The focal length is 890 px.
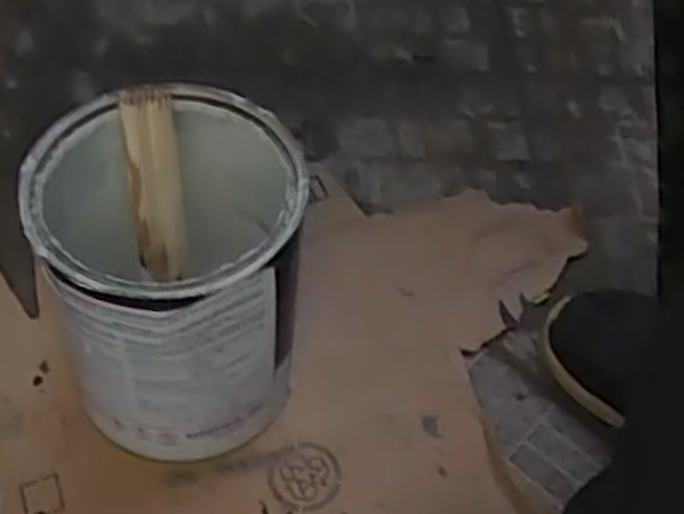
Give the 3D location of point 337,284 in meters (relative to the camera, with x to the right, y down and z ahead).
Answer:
(-0.004, 0.023, 0.735)

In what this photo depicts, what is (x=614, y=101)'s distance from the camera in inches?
37.14

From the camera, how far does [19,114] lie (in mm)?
857

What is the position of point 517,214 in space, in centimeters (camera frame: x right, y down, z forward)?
(15.9, -3.8, 80.6)

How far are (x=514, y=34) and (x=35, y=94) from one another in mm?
517

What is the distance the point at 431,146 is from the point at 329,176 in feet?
0.406

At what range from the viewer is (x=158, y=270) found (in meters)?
0.603

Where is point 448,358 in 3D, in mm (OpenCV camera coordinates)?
(85, 81, 710)

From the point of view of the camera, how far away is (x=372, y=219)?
0.785 meters

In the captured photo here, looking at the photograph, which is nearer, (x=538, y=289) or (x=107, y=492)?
(x=107, y=492)

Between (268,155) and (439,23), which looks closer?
(268,155)

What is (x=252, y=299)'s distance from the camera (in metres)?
0.512

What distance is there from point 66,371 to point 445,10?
59.8 centimetres

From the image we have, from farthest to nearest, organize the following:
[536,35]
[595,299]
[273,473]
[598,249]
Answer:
[536,35] > [598,249] > [595,299] > [273,473]

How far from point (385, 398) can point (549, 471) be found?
132 mm

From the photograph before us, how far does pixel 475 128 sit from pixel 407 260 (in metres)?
0.204

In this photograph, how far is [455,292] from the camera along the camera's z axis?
2.459 ft

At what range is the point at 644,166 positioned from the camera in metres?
0.879

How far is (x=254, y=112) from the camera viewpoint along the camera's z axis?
1.830 feet

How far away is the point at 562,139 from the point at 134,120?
1.629 ft

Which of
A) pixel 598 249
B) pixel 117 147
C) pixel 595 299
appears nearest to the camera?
pixel 117 147

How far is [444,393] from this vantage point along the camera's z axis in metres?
0.690

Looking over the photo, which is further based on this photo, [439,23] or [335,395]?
[439,23]
